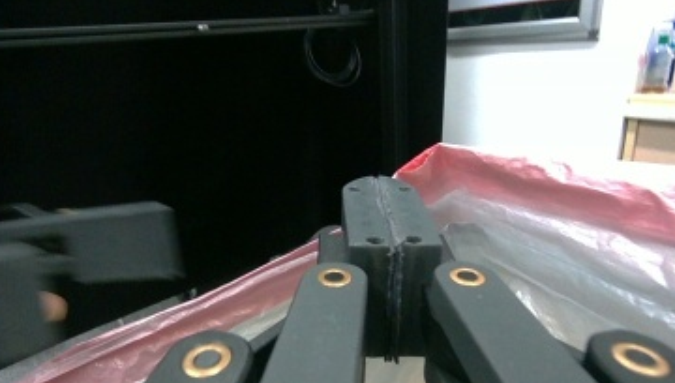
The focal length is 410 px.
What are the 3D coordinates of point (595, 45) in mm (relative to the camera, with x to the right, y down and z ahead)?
(818, -461, 1271)

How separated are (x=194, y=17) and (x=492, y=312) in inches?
51.54

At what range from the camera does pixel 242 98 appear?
1371 millimetres

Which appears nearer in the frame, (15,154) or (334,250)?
(334,250)

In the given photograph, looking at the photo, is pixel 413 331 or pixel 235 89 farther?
pixel 235 89

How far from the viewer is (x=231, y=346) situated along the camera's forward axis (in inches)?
2.31

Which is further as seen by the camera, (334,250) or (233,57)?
(233,57)

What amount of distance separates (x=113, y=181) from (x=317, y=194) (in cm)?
76.9

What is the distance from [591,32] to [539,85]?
23.3cm

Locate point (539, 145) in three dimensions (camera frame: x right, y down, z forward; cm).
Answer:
(75.3, -17.2, 151.0)

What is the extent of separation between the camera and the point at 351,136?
1.712 m

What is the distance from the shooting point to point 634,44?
3.909ft

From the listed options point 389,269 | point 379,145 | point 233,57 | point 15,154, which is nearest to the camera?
point 389,269

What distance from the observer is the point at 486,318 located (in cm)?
6.1

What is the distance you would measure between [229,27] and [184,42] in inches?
5.48

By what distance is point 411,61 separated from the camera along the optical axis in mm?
1519

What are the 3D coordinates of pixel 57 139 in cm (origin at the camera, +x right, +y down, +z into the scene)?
(-74.5, -13.7, 107.8)

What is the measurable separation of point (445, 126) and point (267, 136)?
32.23 inches

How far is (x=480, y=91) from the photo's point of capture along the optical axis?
5.340 feet

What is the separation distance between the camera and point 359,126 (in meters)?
1.717

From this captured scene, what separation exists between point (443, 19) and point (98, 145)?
117.2 centimetres

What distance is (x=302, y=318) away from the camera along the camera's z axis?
6.2 centimetres

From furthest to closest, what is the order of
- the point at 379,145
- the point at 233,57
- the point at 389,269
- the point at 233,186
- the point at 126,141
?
the point at 379,145 → the point at 233,186 → the point at 233,57 → the point at 126,141 → the point at 389,269
